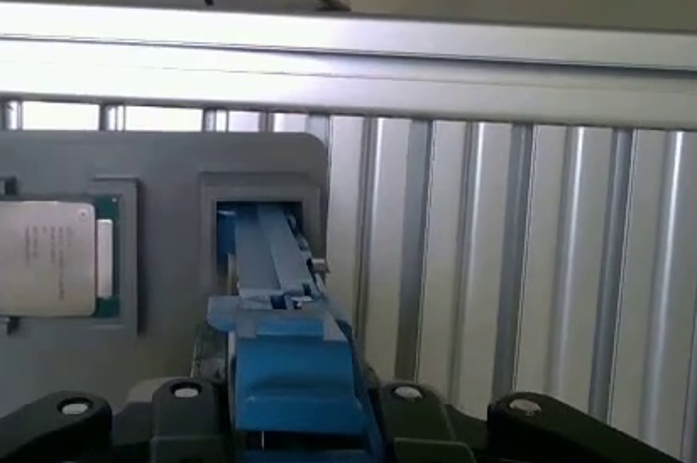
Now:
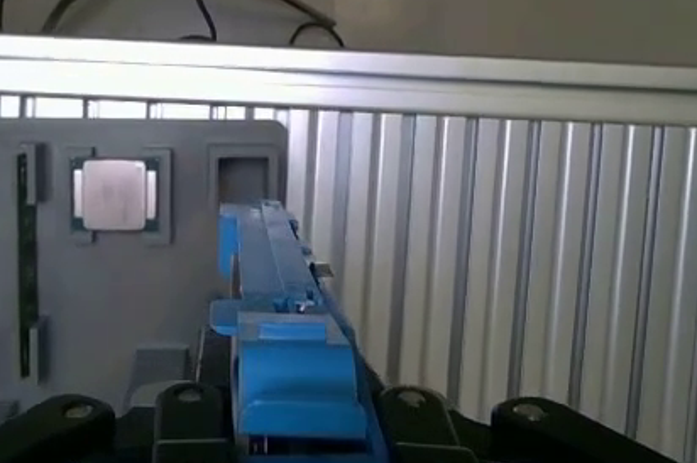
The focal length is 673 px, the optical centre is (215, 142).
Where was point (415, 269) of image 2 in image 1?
[525, 366]
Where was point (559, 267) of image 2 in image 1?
out of view
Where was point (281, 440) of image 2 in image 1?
on the gripper
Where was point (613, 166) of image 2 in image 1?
out of view
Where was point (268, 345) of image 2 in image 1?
on the gripper
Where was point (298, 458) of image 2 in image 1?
on the gripper
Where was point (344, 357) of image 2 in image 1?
on the gripper
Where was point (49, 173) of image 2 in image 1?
out of view
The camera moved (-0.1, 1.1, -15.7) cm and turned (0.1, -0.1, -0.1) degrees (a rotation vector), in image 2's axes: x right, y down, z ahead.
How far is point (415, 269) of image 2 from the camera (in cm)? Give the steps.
In image 1: (525, 366)
Lens distortion: small
Corrected for the turn = (525, 366) rotated by (-0.1, 0.1, 0.1) degrees = (526, 368)
Disparity in x = 526 - 415 = 111 px
Pixels from centre = 526 - 215 = 311 px
Depth = (focal length * move right - pixels from centre * move ahead) / disparity = (673 * (-0.1) - 311 * (-15.7)) / 111 = (-67.3 - (-4882.7)) / 111 = 4815.4 / 111 = 43.4 cm
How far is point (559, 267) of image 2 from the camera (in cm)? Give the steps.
In image 1: out of view, so can't triangulate
Depth ≈ 42.6 cm
